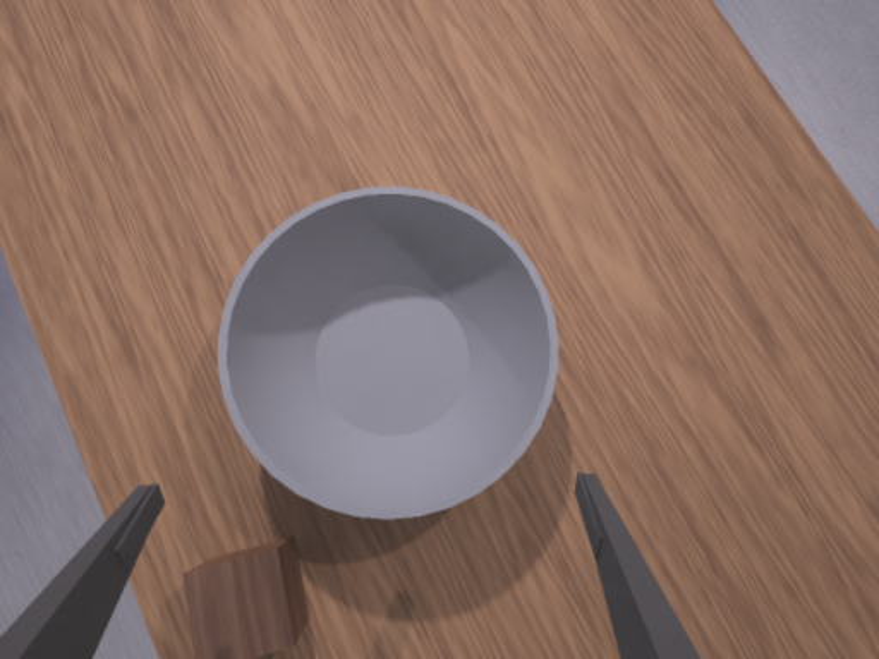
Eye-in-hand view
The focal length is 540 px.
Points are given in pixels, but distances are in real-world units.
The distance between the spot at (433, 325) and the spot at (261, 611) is 4.8 inches.
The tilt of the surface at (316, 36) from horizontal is 0°.
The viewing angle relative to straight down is 14°.
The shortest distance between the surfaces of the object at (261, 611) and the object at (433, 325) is 0.8 inches.
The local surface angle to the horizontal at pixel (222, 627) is 0°.
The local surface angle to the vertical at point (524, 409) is 23°.
